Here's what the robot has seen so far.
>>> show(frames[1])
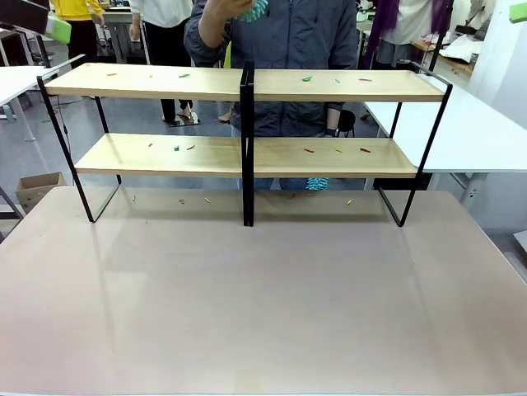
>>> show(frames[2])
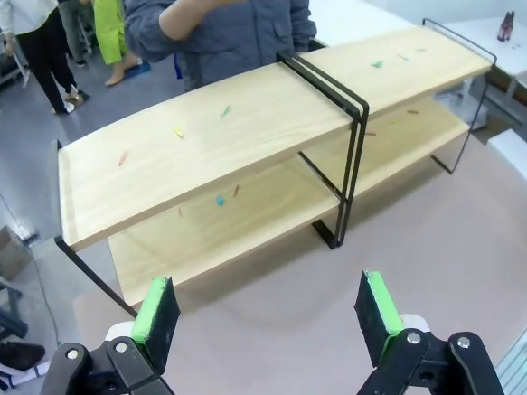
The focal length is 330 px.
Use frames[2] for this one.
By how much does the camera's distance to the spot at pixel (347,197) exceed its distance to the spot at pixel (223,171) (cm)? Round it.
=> ~17 cm
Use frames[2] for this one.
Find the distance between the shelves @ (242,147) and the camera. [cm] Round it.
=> ~40 cm
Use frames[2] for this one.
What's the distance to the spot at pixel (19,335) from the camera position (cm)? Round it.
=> ~138 cm
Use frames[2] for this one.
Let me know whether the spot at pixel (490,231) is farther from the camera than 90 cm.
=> No
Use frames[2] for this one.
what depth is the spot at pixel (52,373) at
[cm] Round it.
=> ~7 cm
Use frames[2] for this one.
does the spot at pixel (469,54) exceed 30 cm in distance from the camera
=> Yes
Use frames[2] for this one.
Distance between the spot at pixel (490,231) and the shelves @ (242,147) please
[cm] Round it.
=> ~66 cm
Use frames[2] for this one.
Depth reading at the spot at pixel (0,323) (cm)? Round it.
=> ~124 cm
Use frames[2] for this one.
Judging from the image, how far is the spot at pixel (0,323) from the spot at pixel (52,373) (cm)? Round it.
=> ~187 cm
